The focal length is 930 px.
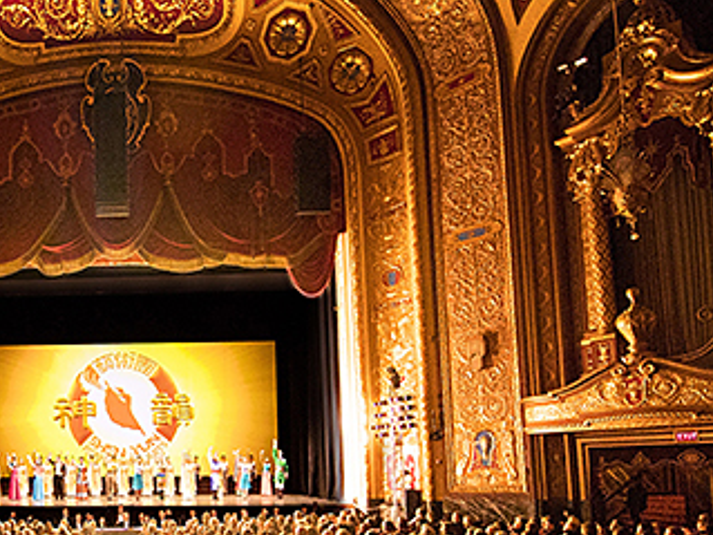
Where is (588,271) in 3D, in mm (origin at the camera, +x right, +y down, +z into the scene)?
(2990, 119, 13803)

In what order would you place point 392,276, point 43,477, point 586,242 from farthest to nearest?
1. point 43,477
2. point 392,276
3. point 586,242

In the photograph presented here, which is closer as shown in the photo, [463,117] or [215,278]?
[463,117]

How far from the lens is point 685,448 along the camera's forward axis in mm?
13246

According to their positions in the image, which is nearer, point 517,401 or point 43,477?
point 517,401

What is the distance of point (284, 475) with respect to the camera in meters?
21.9

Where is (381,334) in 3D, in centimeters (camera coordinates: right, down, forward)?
(35, 120, 1693)

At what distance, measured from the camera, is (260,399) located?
2320 centimetres

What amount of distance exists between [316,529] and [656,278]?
18.4ft

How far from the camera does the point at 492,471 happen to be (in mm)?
14271

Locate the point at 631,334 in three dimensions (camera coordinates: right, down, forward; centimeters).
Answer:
(319, 87, 1243)

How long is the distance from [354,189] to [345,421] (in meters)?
4.43

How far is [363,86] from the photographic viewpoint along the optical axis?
1776 centimetres

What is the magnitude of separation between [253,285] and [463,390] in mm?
9681

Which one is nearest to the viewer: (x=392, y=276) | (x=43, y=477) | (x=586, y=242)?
(x=586, y=242)

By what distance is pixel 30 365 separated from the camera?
2221 centimetres

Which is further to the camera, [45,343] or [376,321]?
[45,343]

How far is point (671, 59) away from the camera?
496 inches

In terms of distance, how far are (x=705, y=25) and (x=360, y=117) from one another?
6382 millimetres

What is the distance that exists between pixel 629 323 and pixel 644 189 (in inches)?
71.9

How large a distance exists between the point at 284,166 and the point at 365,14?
3.60 meters

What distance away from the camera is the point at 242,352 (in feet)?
77.0

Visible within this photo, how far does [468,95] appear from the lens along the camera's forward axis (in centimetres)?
1561
